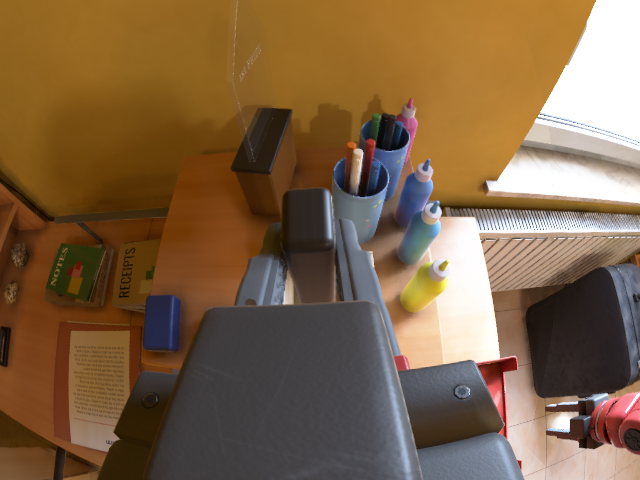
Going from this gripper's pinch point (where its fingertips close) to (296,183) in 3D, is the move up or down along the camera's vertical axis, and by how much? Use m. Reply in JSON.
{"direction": "up", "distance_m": 0.091}

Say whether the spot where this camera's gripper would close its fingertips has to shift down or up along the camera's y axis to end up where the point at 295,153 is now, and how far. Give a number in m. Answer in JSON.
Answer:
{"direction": "up", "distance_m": 0.142}

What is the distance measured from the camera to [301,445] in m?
0.027

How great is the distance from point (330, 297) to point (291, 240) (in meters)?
0.072

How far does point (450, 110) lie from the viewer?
512mm

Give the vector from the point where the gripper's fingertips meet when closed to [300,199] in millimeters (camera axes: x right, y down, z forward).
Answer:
(-4, -15, -31)

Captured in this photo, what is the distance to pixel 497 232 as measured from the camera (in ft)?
2.404

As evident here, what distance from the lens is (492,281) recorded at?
1134 millimetres

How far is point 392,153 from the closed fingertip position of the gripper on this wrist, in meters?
0.251

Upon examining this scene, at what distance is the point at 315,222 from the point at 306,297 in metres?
0.068

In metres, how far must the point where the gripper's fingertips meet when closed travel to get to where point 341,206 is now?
0.205

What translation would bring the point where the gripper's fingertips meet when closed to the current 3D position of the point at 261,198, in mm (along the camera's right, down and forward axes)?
(-77, -55, 251)

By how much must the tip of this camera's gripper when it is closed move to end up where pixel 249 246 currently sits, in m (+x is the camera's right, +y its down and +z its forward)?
(-0.100, 0.013, 0.276)

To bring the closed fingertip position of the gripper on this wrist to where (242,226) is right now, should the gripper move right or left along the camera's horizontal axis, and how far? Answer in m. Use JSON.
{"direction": "left", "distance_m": 0.115}

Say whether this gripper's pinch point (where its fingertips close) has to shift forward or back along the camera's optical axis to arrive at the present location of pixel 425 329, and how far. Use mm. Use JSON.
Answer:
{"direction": "forward", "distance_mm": 213}

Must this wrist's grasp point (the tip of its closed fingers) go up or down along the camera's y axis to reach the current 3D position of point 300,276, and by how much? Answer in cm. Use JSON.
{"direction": "down", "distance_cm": 2.1}

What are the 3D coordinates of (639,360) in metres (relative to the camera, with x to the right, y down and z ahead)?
(1.097, 0.414, 0.561)

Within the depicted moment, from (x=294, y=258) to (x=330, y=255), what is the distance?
1.6cm

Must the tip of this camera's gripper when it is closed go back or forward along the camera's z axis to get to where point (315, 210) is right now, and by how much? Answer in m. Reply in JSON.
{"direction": "back", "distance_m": 0.034}

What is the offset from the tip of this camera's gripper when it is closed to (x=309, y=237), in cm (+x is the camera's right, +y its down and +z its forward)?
(0.1, 0.2, -4.1)
